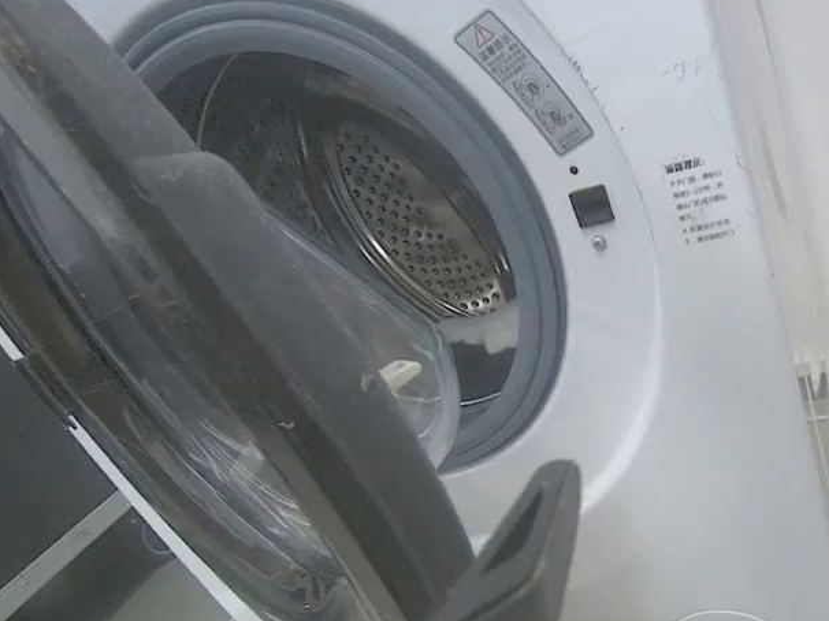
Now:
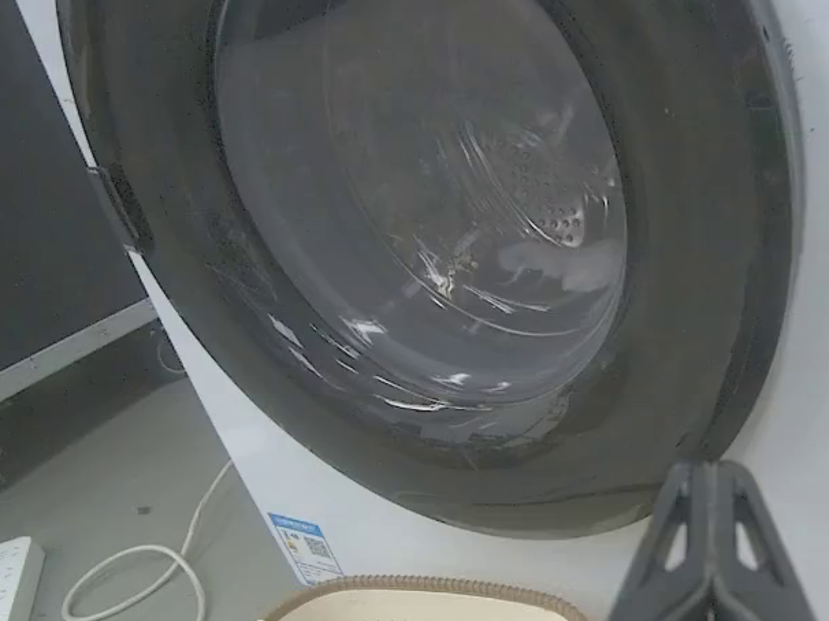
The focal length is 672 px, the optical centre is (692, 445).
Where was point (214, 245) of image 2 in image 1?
[142, 402]
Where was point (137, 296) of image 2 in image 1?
[107, 490]
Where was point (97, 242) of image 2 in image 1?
[52, 450]
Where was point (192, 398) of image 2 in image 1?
[184, 573]
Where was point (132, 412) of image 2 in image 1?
[131, 602]
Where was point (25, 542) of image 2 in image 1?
out of view
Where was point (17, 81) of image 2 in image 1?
out of view
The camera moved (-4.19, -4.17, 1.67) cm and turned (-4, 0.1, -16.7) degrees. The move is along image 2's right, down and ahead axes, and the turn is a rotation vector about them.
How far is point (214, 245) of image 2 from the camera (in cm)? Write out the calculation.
Same point in image 1: (142, 402)
Lens distortion: too large to triangulate
Estimated depth: about 46.9 cm
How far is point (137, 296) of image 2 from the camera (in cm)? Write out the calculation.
Same point in image 1: (107, 490)
Lens distortion: too large to triangulate
Estimated depth: about 109.6 cm
